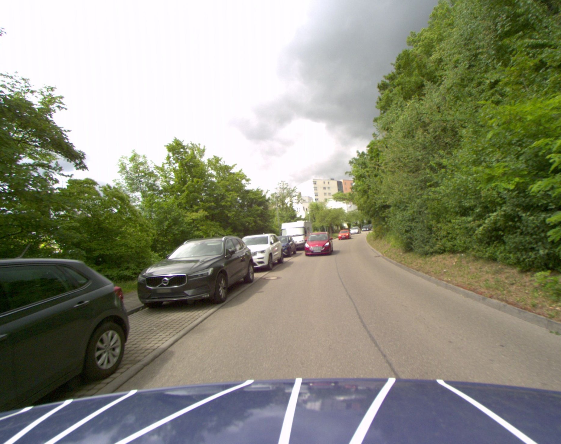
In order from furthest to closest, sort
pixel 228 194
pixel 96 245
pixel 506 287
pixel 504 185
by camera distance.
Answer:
pixel 228 194 > pixel 96 245 > pixel 506 287 > pixel 504 185

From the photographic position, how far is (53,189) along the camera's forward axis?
6266 millimetres

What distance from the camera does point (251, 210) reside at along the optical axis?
86.6ft

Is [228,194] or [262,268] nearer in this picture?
[262,268]

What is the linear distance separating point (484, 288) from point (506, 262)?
879 mm

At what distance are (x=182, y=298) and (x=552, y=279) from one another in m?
7.25

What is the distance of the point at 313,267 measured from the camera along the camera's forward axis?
44.8 ft

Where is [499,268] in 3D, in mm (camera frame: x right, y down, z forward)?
(5143, 1086, 6040)

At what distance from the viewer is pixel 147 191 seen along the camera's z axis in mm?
17615

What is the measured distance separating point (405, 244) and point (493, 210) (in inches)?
238

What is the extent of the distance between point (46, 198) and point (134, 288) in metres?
2.39

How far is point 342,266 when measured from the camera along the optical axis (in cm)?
1353

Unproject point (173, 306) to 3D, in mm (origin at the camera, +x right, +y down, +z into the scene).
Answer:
(-2209, 1786, 5827)

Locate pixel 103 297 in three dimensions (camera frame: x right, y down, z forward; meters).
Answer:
(-2.18, 0.95, 3.52)

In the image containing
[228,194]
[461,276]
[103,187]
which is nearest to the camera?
[461,276]

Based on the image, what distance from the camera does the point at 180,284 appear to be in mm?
6081

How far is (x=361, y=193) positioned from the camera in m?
22.7

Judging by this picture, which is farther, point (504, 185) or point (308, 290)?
point (308, 290)

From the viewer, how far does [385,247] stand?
17.8 m

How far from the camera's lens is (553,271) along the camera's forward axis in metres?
4.60

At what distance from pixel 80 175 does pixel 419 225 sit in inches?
465

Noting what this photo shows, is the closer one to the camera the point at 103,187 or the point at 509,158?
the point at 509,158

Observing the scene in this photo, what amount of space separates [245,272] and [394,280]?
496 centimetres
